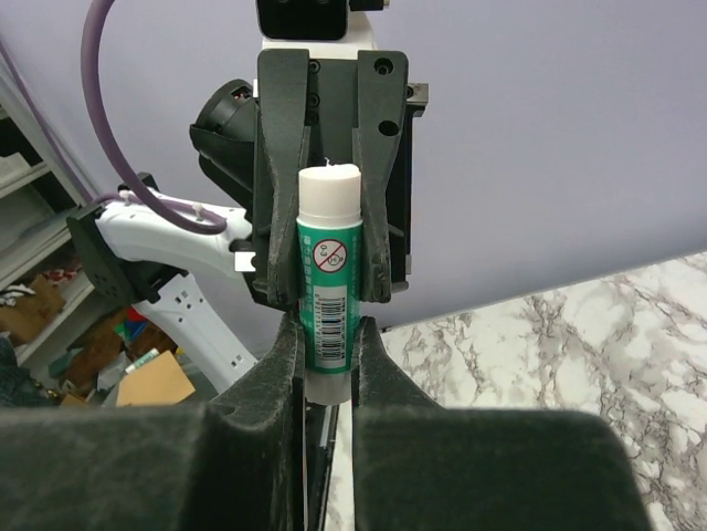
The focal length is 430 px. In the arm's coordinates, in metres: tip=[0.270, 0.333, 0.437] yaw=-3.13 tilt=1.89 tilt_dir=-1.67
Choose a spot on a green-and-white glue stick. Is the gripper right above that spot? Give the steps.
Green-and-white glue stick: pixel (329, 188)
Going straight down, the gripper lands at: (339, 325)
Error right in the image ≈ 0.017 m (measured parallel to the ground, though from here the point appears left of the landing spot)
Error up in the image ≈ -0.010 m (measured parallel to the ground, though from here the point appears above the landing spot)
Image right, in the arm's axes = (cos(yaw), sin(yaw)) = (cos(-3.13), sin(-3.13)) = (-1.000, -0.012)
Image up, in the arm's axes = (-sin(yaw), cos(yaw)) = (0.012, -1.000)
Move = error right · image right + error up · image up = 0.017 · (-1.000, -0.012) + (-0.010) · (0.012, -1.000) = (-0.017, 0.010) m
Goal = tip + move = (0.270, 0.333) + (-0.017, 0.010) = (0.253, 0.343) m
Distance to move = √((-0.017)² + 0.010²) = 0.01972 m
Lined up (within 0.02 m)? 0.01972 < 0.02, so yes
